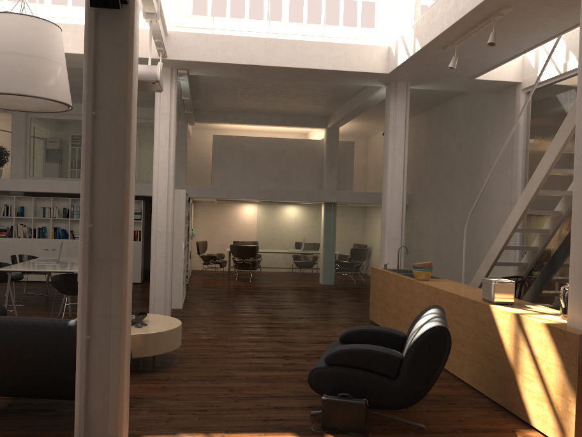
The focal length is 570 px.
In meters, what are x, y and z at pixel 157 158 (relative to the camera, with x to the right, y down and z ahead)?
(-2.61, -1.17, 11.07)

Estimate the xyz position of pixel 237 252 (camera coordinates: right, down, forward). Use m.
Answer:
(-1.73, 1.09, 18.29)

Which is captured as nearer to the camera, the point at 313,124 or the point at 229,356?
the point at 229,356

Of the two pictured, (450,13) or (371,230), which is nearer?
(450,13)

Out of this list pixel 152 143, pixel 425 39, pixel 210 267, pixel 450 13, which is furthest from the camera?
pixel 210 267

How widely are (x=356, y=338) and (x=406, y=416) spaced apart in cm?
116

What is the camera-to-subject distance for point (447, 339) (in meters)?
5.79

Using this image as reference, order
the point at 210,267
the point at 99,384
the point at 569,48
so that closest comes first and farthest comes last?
the point at 99,384
the point at 569,48
the point at 210,267

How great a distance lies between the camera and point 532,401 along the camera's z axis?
6119mm

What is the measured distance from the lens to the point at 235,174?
1817 centimetres

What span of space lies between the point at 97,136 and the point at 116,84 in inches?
18.4

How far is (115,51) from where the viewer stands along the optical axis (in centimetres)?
480

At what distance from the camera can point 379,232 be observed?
1781 cm

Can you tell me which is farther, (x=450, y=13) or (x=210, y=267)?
(x=210, y=267)

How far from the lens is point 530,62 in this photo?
36.4 ft

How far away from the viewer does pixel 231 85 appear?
549 inches

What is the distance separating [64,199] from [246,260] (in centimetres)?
590

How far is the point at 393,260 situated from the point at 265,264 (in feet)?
20.7

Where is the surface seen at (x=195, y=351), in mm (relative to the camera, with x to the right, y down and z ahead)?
(-1511, 2106, 8896)

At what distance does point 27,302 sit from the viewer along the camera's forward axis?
12.9 meters

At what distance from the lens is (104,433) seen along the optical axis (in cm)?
482

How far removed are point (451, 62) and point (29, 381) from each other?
738 centimetres

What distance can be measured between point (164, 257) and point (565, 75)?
805 centimetres
